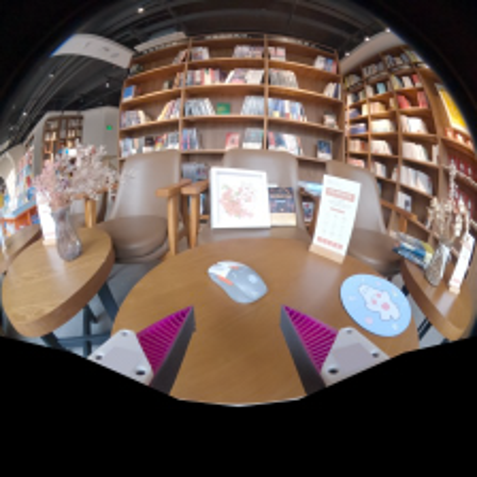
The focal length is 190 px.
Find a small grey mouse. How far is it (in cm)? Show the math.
Location: (237, 280)
Edge pixels: (226, 292), (248, 269)
Size in pixels = sqrt((248 - 226)^2 + (292 - 269)^2) = 32 px
Actual size: about 5.9 cm
Distance from the camera = focal length * actual size / size in pixels = 190 * 5.9 / 32 = 35.0 cm
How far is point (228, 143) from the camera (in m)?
1.902
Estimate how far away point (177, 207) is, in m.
0.839
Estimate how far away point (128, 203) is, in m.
1.022
